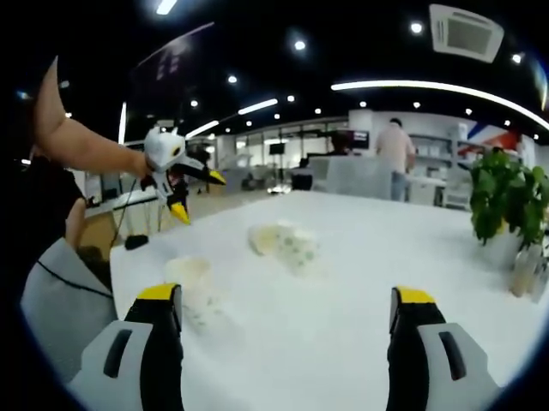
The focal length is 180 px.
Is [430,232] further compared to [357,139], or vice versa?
[357,139]

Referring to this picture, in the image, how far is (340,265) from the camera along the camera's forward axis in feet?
1.241

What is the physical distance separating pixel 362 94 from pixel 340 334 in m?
5.248

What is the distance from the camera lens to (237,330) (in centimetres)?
21.5

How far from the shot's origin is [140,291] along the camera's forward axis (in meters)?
0.259

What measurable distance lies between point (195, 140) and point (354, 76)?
202.72 inches

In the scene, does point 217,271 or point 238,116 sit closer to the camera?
point 217,271

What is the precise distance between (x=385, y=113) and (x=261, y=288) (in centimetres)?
545.7

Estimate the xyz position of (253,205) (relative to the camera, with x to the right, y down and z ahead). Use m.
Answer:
(-0.158, -0.017, 0.951)

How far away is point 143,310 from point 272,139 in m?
6.096

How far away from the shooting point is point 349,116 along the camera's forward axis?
4.663m

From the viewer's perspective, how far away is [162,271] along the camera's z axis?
34.2cm

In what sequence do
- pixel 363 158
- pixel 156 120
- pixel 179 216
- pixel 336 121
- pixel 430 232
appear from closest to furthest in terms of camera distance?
pixel 179 216 → pixel 430 232 → pixel 363 158 → pixel 156 120 → pixel 336 121

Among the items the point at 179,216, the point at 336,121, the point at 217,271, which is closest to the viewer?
the point at 179,216

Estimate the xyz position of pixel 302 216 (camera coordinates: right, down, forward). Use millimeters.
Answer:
(76, 32, 732)

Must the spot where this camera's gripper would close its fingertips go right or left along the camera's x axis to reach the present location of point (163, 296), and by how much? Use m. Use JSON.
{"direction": "left", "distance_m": 0.082}

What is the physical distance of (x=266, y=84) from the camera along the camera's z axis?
11.248ft

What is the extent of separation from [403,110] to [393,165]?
3392mm

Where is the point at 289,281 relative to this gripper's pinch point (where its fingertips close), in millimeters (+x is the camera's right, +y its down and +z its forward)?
(0, 87, 205)

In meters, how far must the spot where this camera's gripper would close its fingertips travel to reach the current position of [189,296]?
0.145

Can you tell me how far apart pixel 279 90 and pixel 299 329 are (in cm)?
472.1

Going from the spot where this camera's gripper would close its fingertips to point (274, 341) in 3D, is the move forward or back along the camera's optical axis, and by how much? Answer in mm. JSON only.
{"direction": "forward", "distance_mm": 69}

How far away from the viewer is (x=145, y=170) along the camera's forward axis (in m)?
0.289

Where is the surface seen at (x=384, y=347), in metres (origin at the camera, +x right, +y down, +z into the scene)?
(0.134, 0.185, 0.159)

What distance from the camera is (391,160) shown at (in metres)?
1.911

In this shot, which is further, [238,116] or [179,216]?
[238,116]

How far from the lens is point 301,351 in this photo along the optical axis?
0.586ft
